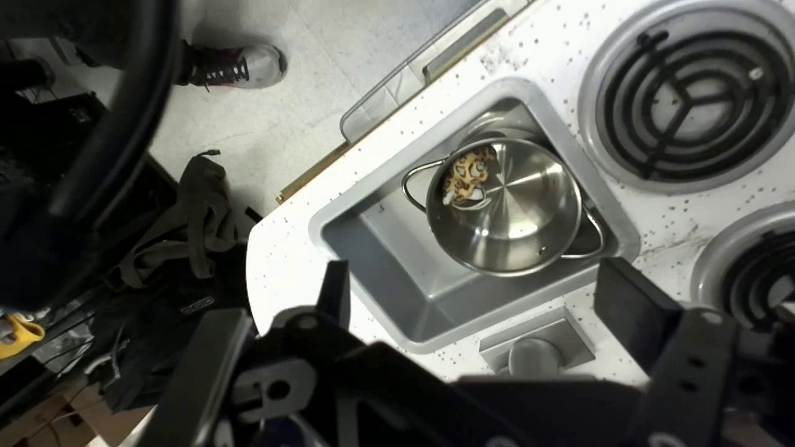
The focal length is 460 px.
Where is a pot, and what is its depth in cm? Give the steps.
Position in the image: (528, 239)
Endpoints: (426, 203), (581, 211)
Apparent size = √((581 − 426)² + (211 − 203)²) = 155 px
Real size ≈ 13.3 cm
Distance = focal length × real size ÷ apparent size = 460 × 13.3 ÷ 155 = 39.5 cm
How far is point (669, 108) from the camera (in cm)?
31.6
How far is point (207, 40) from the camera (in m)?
0.99
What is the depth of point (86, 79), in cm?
113.9
